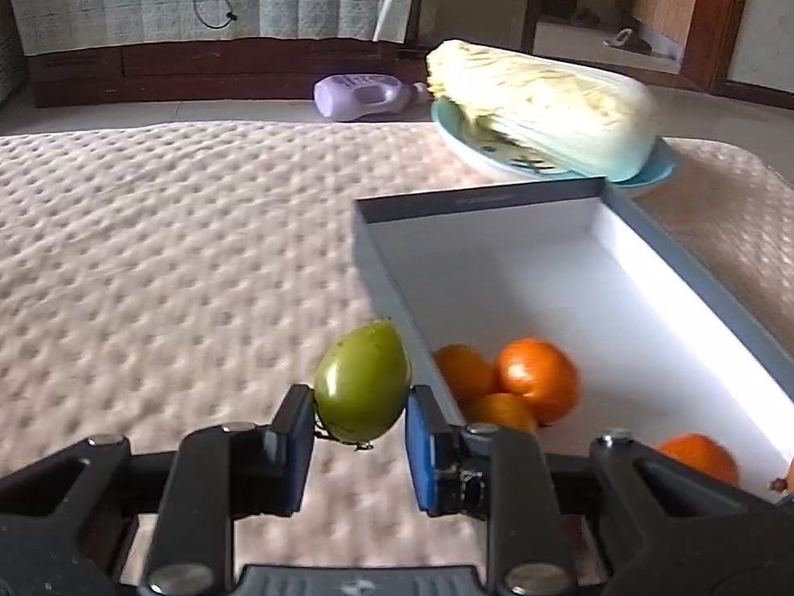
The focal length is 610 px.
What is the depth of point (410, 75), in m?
1.85
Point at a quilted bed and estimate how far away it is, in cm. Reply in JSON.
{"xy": [39, 278], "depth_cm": 32.7}
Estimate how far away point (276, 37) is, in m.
1.65
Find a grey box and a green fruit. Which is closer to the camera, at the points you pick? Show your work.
Grey box: at (718, 302), depth ≈ 28.4 cm
Green fruit: at (362, 382), depth ≈ 14.7 cm
Depths: 14.7 < 28.4
Closer to the camera: green fruit
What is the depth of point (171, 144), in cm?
47.2
